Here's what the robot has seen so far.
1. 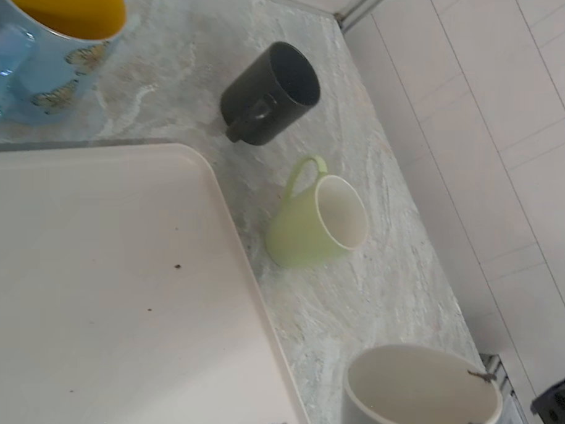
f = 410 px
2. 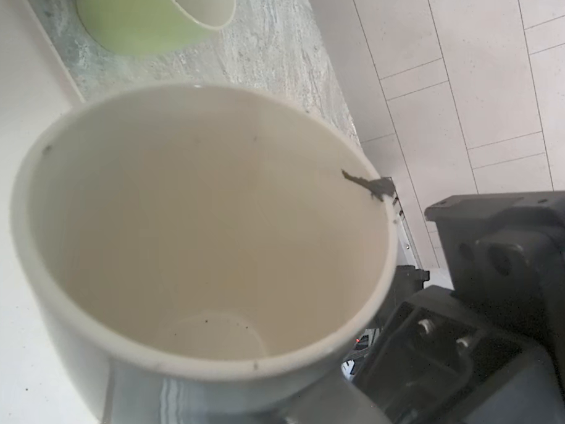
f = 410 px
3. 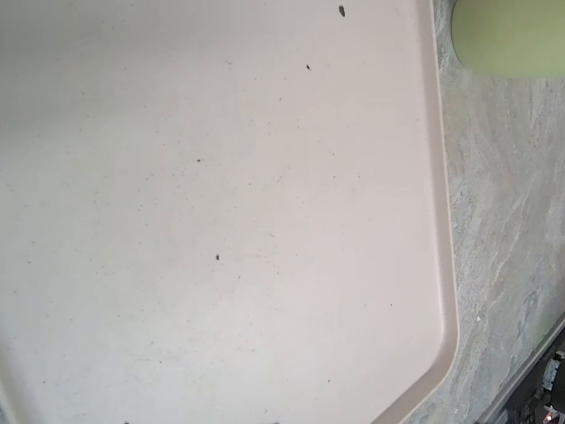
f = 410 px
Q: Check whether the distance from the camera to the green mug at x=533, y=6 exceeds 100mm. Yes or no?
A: yes
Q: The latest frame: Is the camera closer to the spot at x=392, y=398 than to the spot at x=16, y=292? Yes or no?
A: no
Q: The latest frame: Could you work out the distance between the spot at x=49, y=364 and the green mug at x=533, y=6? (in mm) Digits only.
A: 312
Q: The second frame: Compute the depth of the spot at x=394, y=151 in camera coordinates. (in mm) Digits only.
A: 789
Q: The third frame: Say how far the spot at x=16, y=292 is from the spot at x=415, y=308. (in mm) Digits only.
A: 242
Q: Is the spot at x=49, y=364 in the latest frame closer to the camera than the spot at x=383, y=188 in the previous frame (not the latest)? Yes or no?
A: no
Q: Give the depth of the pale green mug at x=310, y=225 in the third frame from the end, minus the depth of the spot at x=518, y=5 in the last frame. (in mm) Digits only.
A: 189
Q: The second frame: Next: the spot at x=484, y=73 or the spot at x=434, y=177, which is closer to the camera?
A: spot at x=484, y=73
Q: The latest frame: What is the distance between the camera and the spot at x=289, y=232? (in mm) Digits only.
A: 241
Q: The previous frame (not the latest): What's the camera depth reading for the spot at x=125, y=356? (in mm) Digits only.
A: 76
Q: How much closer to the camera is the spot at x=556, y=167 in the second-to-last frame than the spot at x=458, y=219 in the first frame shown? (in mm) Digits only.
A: 145
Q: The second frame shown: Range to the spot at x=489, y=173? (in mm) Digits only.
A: 713
